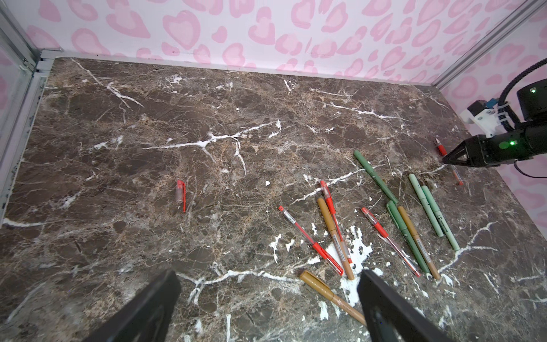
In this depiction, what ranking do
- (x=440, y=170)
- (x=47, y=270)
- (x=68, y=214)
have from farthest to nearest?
(x=440, y=170)
(x=68, y=214)
(x=47, y=270)

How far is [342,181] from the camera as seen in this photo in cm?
41.7

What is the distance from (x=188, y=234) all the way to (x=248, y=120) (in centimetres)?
24.6

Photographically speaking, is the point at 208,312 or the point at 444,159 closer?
the point at 208,312

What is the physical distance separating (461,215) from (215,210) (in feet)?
1.901

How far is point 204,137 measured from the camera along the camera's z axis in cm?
37.5

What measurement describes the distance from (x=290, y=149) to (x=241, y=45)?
0.898 ft

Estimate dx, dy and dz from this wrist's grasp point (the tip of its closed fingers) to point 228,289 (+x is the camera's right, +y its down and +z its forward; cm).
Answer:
(-5.5, 11.1, 18.5)

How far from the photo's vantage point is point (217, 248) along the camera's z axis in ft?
0.979

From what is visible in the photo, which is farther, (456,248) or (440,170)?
(440,170)

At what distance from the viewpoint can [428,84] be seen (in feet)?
2.432

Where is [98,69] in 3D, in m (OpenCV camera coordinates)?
(-0.333, -0.189, 0.380)

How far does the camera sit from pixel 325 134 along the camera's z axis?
0.463 m

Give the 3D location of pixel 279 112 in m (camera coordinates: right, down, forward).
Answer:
(0.032, -0.130, 0.455)

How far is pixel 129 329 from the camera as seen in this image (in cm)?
6.3

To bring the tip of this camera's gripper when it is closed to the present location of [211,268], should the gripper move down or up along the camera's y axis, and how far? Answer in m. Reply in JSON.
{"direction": "down", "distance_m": 0.085}

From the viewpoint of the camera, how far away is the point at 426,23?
0.526 m

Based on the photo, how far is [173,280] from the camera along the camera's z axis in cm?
9.0

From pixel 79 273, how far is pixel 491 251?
0.785m

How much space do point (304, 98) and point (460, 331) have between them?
1.746 ft

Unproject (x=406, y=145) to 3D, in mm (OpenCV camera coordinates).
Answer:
(385, -64, 523)

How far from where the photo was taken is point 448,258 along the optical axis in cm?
40.3

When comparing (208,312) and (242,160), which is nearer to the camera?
(208,312)

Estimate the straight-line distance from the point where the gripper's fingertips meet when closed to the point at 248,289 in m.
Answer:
0.225

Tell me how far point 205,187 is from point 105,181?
0.488 ft

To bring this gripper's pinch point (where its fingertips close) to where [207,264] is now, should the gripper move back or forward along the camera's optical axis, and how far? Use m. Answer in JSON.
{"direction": "forward", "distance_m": 0.192}

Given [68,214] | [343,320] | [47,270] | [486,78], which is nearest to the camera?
[47,270]
